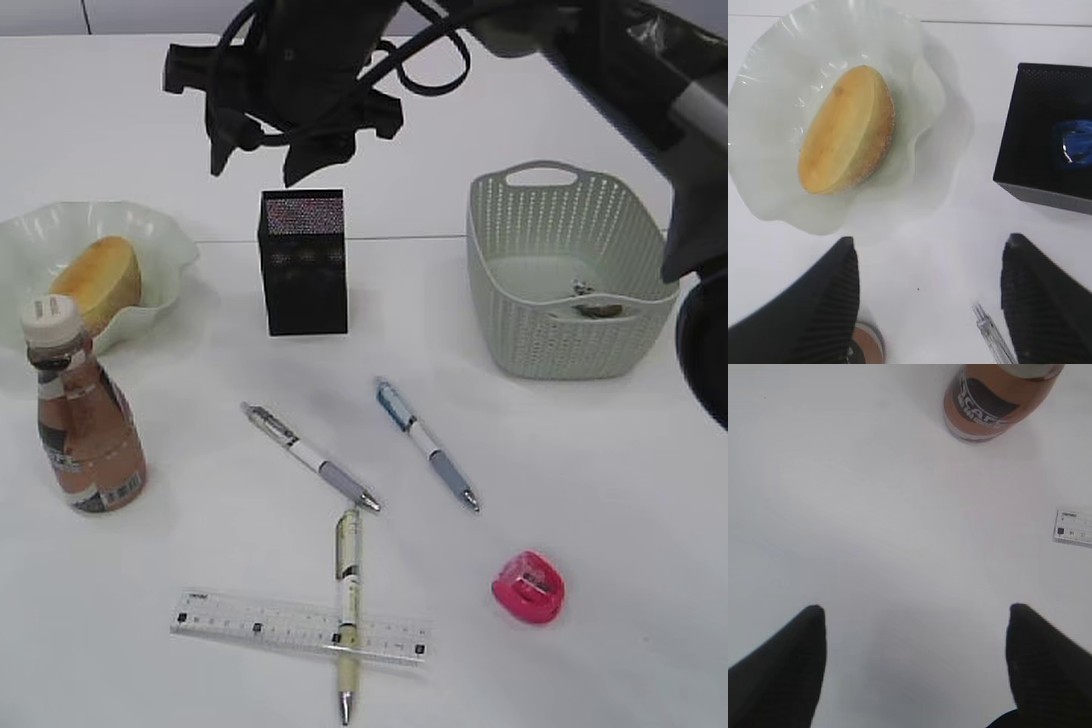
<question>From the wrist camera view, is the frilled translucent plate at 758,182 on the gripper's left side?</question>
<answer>yes</answer>
